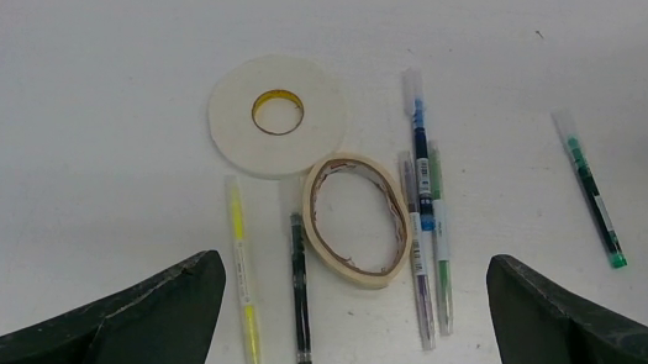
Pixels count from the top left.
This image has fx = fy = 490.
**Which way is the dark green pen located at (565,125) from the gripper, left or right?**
right

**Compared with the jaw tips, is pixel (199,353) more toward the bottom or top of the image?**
bottom

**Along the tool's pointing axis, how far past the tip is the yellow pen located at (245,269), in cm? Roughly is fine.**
~10 cm

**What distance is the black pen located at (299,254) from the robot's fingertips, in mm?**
~208 mm

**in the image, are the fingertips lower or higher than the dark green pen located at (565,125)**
lower

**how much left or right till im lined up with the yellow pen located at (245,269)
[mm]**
left: 85 mm

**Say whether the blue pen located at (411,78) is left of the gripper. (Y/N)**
N

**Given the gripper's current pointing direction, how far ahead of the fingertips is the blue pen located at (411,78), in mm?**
~271 mm

